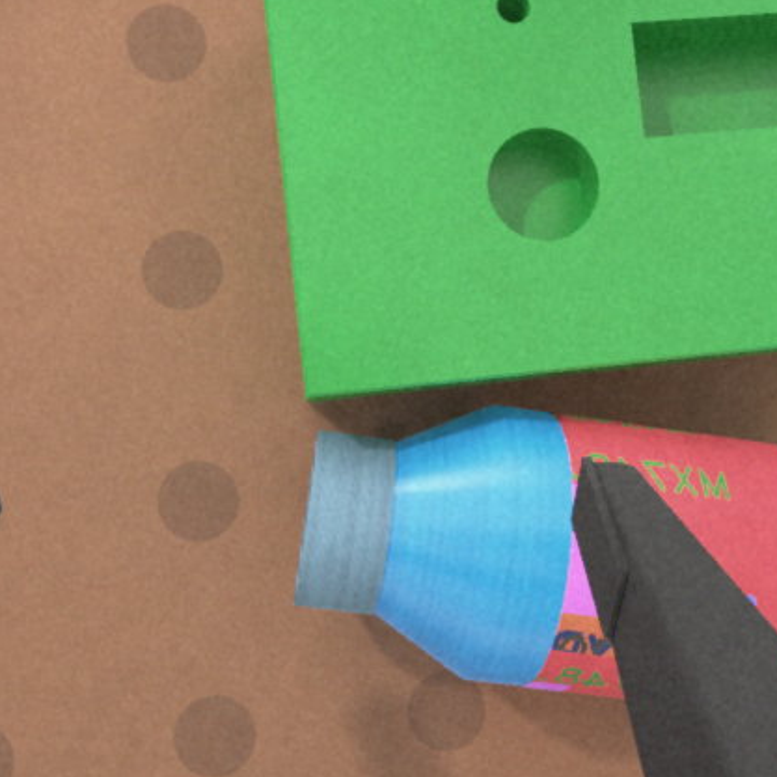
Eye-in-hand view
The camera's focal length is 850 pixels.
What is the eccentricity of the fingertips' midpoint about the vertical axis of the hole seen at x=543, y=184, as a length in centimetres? 6 cm.
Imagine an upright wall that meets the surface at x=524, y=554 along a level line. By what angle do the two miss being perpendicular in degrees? 2 deg.
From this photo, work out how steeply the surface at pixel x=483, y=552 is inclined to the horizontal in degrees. 29 deg.
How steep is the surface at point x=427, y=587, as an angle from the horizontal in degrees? 36 deg.
